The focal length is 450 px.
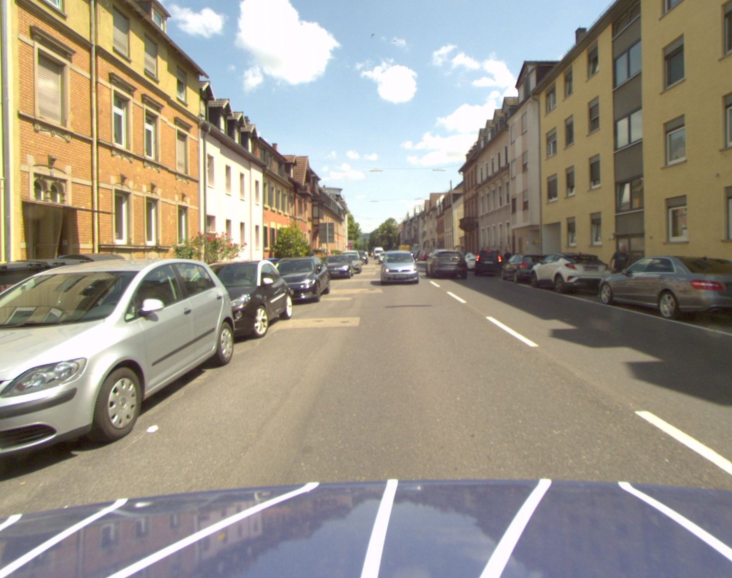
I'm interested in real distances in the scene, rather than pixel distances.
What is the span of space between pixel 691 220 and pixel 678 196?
1.09 meters

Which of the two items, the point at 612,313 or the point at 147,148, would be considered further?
the point at 147,148

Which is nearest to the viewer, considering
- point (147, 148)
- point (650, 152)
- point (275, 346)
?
point (275, 346)

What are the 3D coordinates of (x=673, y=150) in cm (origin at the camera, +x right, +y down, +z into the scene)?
(1122, -503, 1541)

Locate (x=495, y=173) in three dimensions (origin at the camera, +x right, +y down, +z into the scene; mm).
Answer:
(11982, -10667, 40066)

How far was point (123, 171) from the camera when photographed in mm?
15953

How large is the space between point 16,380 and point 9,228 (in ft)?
34.0

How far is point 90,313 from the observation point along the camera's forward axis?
18.3ft

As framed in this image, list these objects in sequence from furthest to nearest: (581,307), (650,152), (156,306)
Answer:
1. (650,152)
2. (581,307)
3. (156,306)

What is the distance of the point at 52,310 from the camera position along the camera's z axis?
5.58 metres

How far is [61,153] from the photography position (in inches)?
520

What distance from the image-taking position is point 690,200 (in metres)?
14.3

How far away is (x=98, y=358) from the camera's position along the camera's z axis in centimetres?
403

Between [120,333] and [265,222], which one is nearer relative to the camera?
[120,333]

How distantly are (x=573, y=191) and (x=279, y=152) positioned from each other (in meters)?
23.7

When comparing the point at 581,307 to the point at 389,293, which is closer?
the point at 581,307

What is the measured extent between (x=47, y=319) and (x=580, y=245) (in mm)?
23086

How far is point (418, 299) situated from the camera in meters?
15.5

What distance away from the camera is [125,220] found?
16385 mm

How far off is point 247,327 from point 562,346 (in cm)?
556

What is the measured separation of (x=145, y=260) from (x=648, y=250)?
19.2m

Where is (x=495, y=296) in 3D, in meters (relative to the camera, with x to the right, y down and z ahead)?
(4.80, 0.23, 16.31)

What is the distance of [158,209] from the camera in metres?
18.3
